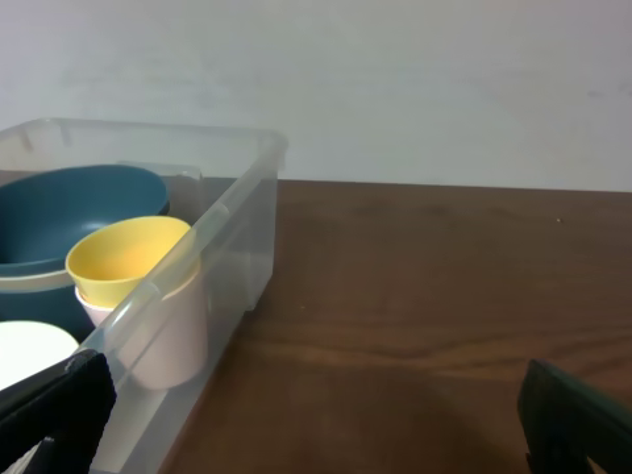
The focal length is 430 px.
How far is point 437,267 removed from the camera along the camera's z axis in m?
0.423

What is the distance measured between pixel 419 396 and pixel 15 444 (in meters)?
0.267

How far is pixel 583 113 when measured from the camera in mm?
518

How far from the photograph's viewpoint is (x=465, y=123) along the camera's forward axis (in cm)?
53.8

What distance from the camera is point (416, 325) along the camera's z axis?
1.159 ft

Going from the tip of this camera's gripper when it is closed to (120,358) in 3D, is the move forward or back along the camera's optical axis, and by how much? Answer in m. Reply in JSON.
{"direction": "forward", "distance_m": 0.070}

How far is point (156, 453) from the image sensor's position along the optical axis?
251mm

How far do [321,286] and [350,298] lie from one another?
31mm

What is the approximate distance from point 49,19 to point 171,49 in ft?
0.536

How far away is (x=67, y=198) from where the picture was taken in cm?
38.6

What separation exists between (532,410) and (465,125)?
504 mm

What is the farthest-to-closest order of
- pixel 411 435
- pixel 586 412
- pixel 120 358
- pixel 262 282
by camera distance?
pixel 262 282, pixel 411 435, pixel 120 358, pixel 586 412

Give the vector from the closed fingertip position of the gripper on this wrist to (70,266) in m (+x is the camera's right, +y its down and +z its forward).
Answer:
(-0.136, -0.018, 0.142)

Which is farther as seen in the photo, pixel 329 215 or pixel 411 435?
pixel 329 215

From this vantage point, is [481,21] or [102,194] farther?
[481,21]

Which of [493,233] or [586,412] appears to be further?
[493,233]

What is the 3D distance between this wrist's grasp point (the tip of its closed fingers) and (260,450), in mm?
194

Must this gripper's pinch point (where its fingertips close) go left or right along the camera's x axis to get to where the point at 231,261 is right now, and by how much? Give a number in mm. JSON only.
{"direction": "left", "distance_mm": 53}

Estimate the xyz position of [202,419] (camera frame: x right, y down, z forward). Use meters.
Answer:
(-0.075, 0.120, 0.280)

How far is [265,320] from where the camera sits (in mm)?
361

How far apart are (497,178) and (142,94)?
1.602 ft

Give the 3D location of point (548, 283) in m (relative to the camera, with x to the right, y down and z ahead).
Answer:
(0.217, 0.044, 0.400)

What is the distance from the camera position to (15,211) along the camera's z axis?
1.169ft

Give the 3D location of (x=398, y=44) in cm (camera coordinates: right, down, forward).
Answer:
(9.6, -22.6, 49.8)

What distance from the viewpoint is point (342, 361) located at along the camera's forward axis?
0.321m

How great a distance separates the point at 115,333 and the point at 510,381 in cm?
26.6

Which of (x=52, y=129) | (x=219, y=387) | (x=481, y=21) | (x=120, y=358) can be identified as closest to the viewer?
(x=120, y=358)
